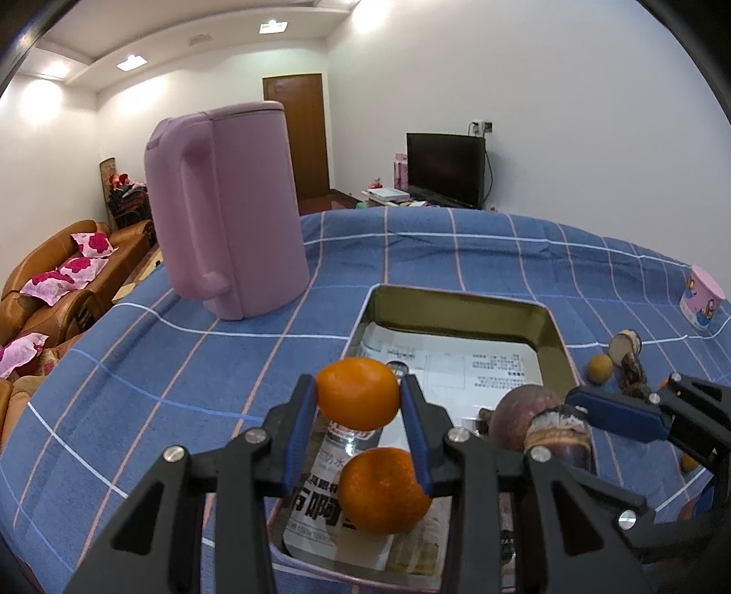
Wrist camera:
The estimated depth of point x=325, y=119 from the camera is 354.7 centimetres.
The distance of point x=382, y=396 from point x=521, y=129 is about 164.0 centimetres.
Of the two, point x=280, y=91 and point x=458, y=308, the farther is point x=280, y=91.
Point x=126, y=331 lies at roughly 22.4 centimetres from the camera.
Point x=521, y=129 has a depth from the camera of 105.9 centimetres.
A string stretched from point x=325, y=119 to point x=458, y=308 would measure 449.7 centimetres.
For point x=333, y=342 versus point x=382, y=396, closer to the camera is point x=382, y=396.
